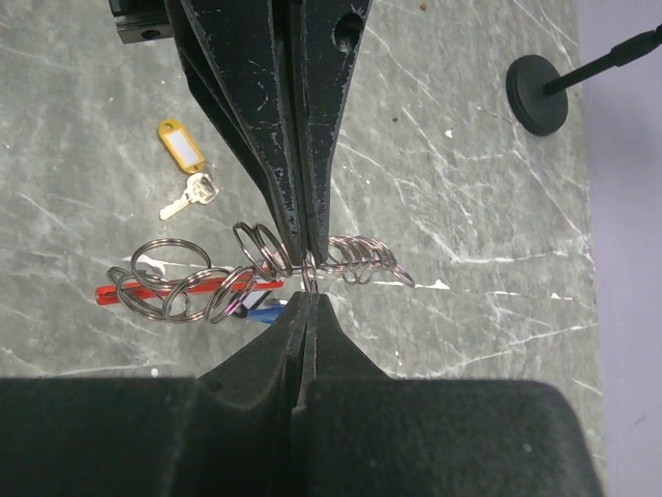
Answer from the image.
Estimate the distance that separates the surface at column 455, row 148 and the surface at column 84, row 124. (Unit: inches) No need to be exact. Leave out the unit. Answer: 15
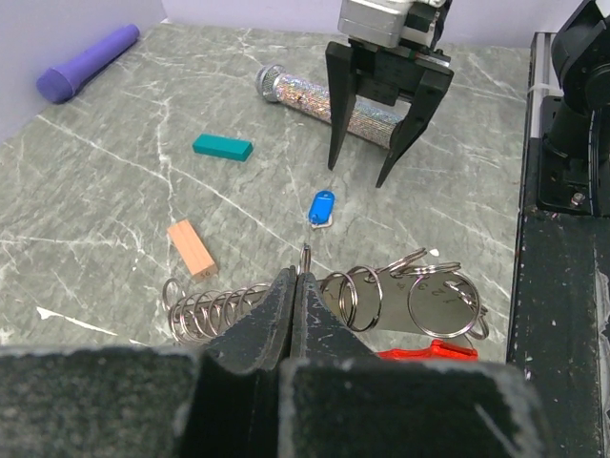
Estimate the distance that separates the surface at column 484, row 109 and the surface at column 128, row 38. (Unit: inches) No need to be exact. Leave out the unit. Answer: 25
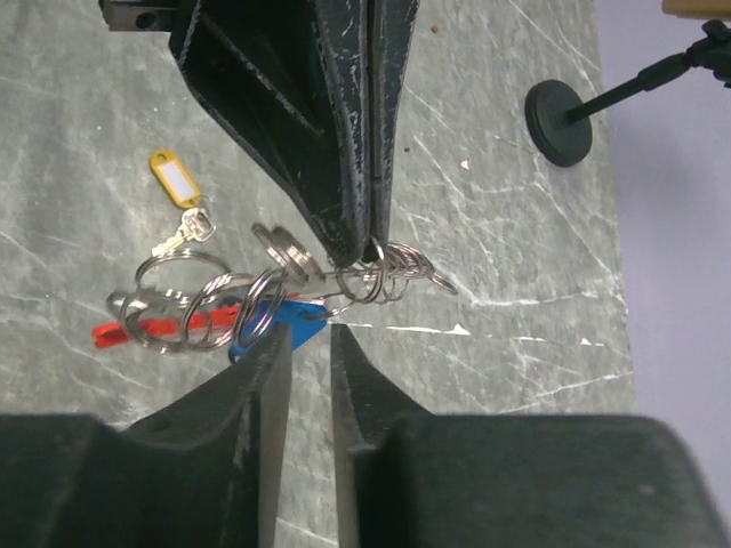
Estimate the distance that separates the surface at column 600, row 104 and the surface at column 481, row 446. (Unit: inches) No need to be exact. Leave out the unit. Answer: 25
